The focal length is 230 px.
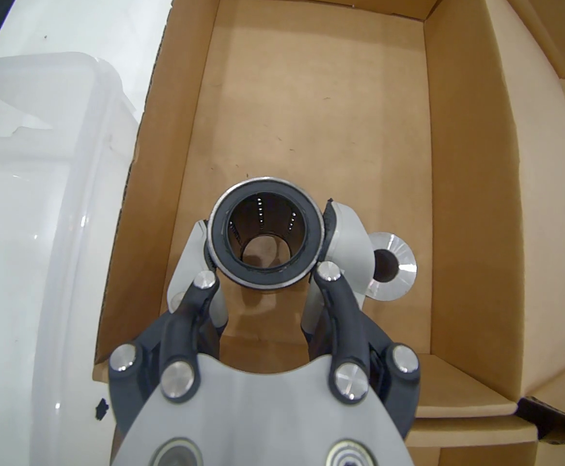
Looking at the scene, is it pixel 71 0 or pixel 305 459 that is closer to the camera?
pixel 305 459

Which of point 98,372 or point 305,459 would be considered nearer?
point 305,459

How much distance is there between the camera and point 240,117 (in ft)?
0.615

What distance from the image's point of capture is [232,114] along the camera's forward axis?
188mm

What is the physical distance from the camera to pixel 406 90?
0.652 ft

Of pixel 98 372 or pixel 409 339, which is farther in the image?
pixel 409 339

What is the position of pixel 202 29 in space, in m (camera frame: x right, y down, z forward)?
(-0.066, -0.167, 0.174)

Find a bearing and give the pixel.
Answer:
(264,217)

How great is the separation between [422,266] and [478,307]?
4.6 cm

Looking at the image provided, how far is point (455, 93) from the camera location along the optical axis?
0.564 feet

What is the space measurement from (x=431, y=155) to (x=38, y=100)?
0.273 meters

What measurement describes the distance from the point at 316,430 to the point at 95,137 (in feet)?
0.393

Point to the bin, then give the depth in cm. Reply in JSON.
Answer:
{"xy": [31, 217], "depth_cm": 17.2}

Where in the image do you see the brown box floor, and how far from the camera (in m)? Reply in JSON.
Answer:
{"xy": [312, 95], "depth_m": 0.193}

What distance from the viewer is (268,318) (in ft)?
0.563

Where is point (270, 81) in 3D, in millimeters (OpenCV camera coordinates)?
(-11, -132, 193)

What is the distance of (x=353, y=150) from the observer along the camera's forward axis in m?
0.190

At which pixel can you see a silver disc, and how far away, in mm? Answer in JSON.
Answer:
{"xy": [400, 265], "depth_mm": 130}

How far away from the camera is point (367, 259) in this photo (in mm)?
98

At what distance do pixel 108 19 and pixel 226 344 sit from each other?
1.048ft

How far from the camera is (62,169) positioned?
17.6 centimetres
